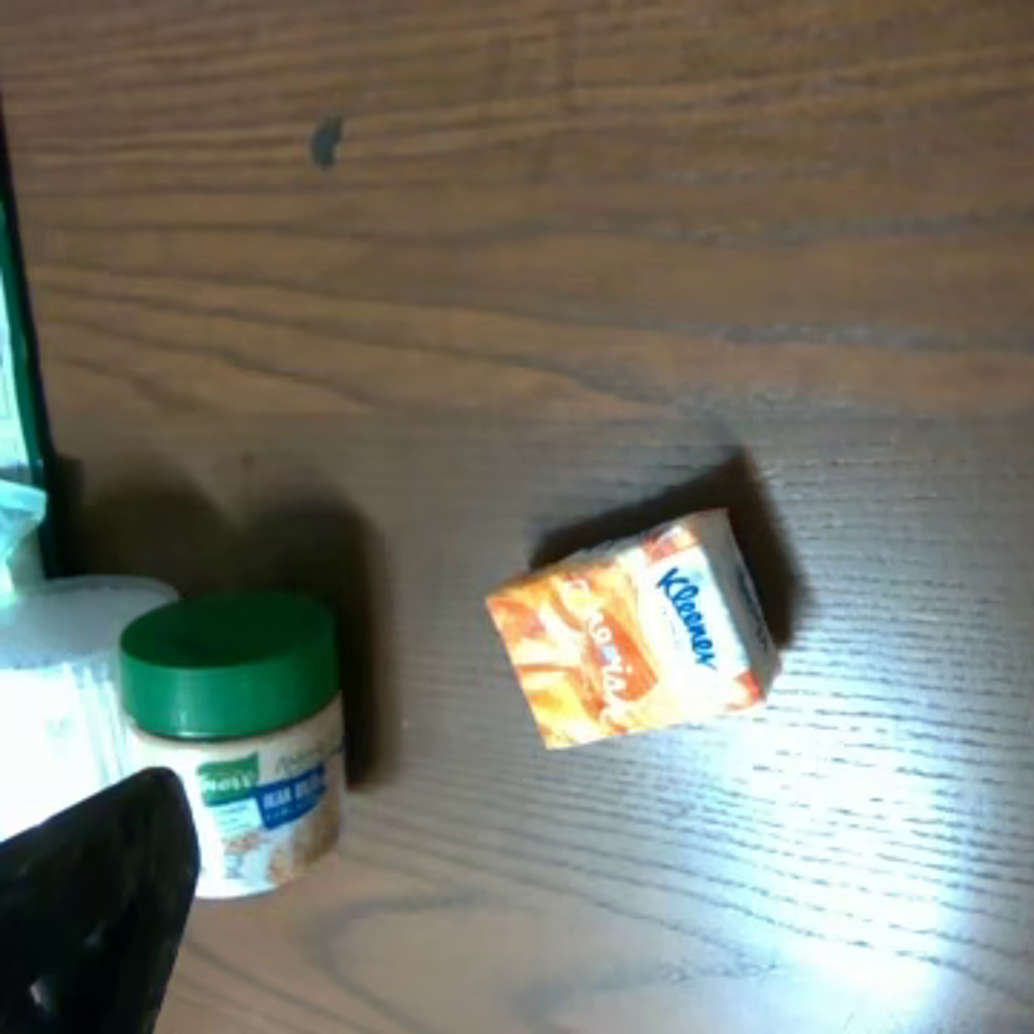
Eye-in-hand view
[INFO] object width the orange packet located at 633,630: 5.1 cm
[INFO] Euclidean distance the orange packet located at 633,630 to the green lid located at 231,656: 12.7 cm
